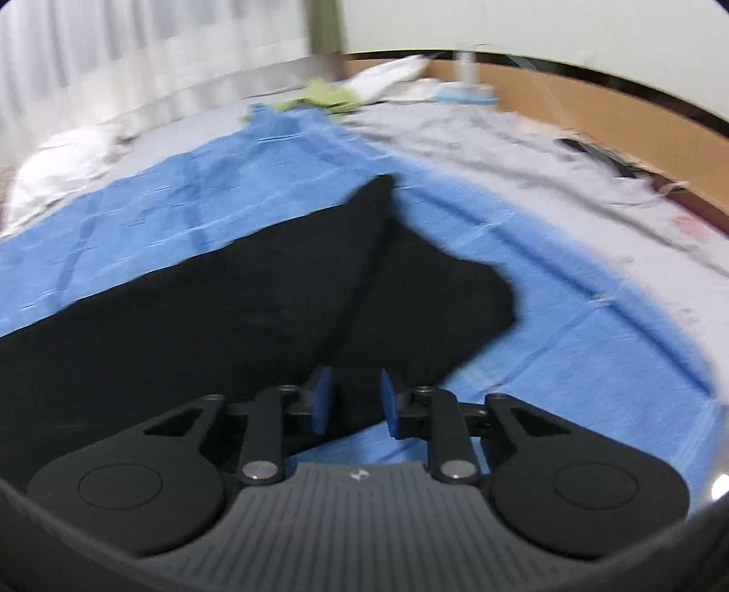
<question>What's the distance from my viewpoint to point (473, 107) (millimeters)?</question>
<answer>around 568 mm</answer>
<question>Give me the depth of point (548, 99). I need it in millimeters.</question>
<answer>around 537 mm</answer>
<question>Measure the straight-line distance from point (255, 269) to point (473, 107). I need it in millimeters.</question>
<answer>around 552 mm</answer>
